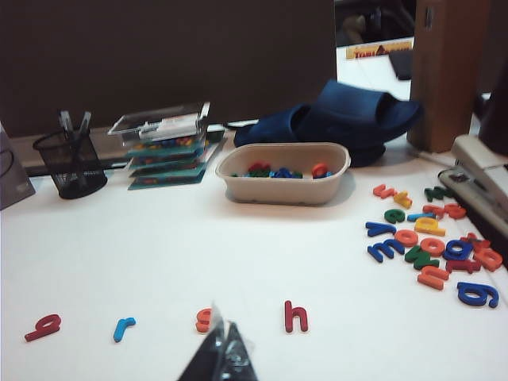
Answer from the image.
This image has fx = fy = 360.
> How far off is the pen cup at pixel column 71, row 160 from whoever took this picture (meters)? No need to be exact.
That's 0.60 m.
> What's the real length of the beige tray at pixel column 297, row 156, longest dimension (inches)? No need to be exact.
It comes to about 7 in.
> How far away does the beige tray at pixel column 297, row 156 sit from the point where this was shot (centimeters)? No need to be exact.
It's 56 cm away.
